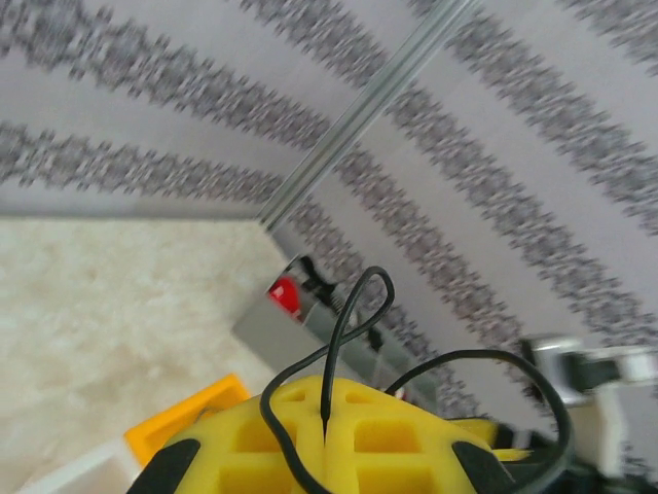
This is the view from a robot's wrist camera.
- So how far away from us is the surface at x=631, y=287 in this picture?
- Roughly 532 mm
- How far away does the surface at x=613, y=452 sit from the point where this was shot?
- Roughly 210 mm
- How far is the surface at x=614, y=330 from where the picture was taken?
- Roughly 544 mm
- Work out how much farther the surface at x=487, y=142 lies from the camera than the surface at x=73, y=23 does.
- Roughly 279 mm
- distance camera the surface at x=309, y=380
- Roughly 88 mm
